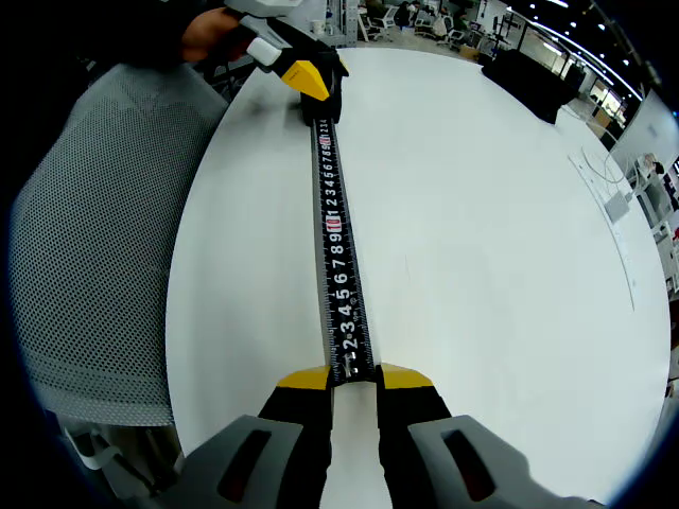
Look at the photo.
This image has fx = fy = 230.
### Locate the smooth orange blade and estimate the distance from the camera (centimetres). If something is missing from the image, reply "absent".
absent

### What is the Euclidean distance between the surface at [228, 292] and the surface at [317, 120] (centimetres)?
roughly 19.3cm

